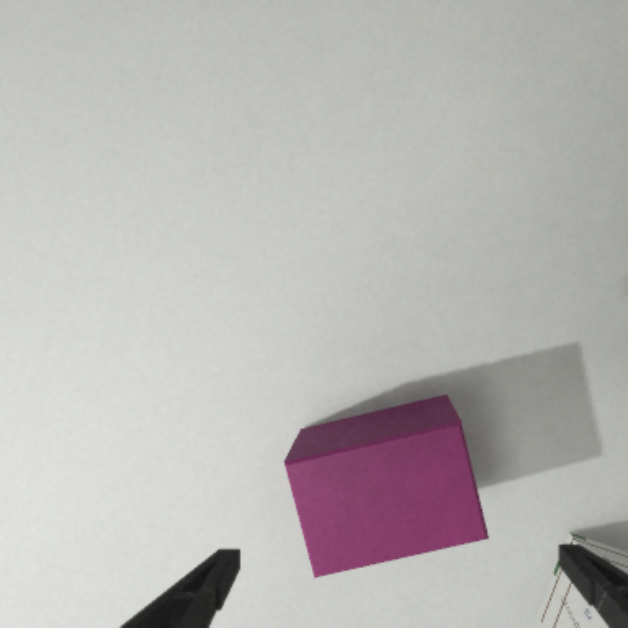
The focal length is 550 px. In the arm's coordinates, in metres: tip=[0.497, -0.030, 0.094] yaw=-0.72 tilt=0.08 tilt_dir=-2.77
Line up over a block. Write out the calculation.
Block: at (385, 486)
Where the gripper would land: (394, 469)
Gap right in the image ≈ -0.003 m
Gap up in the image ≈ -0.007 m
Image right, in the arm's axes = (cos(yaw), sin(yaw)) = (cos(-0.72), sin(-0.72)) = (0.752, -0.659)
Image up, in the arm's axes = (-sin(yaw), cos(yaw)) = (0.659, 0.752)
Move = gap right × image right + gap up × image up = -0.003 × (0.752, -0.659) + (-0.007) × (0.659, 0.752) = (-0.007, -0.003) m
New position = tip + move = (0.497, -0.030) + (-0.007, -0.003) = (0.490, -0.033) m
Distance to move = √((-0.007)² + (-0.003)²) = 0.008 m
Already lined up (within 0.02 m)? 0.008 < 0.02, so yes
